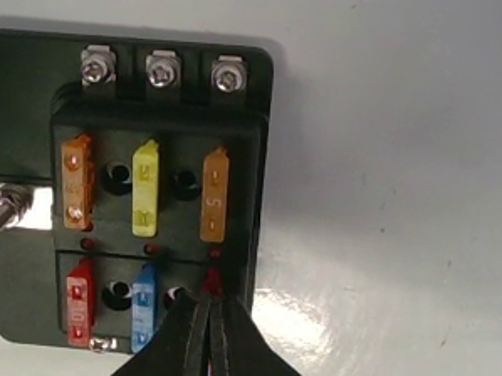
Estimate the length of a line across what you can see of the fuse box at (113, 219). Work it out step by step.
True size ≈ 7.6 cm
Edge pixels: (106, 350), (125, 39)
Apparent size = √((125 − 106)² + (350 − 39)²) = 312 px
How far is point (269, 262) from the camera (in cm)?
17.8
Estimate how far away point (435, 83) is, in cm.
15.4
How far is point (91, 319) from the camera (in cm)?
16.3
